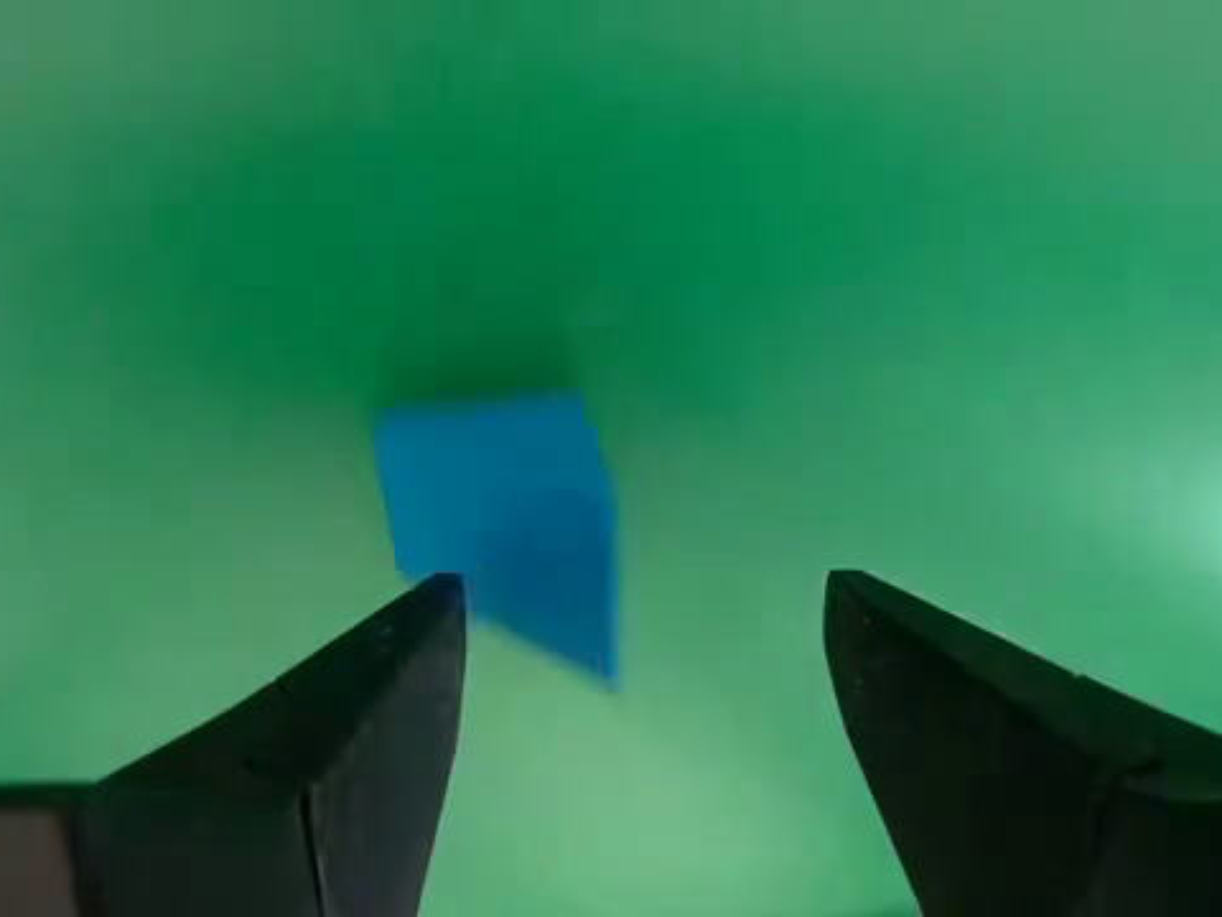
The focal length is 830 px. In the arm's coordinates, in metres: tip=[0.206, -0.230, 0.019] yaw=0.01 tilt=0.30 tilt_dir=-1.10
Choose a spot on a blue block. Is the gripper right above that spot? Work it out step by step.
Blue block: pixel (502, 518)
Spot straight below the gripper: (608, 500)
Gap right in the image ~ -0.018 m
Gap up in the image ~ 0.009 m (as if seen from straight overhead; perspective puts the point's pixel below the landing spot)
Image right, in the arm's axes = (cos(yaw), sin(yaw)) = (cos(0.01), sin(0.01)) = (1.000, 0.010)
Image up, in the arm's axes = (-sin(yaw), cos(yaw)) = (-0.010, 1.000)
Move = gap right * image right + gap up * image up = -0.018 * (1.000, 0.010) + 0.009 * (-0.010, 1.000) = (-0.018, 0.009) m
New position = tip + move = (0.206, -0.230) + (-0.018, 0.009) = (0.188, -0.221) m
Length of the move = sqrt((-0.018)**2 + 0.009**2) = 0.02012 m
Lined up (within 0.02 m)? 0.02012 >= 0.02, so no
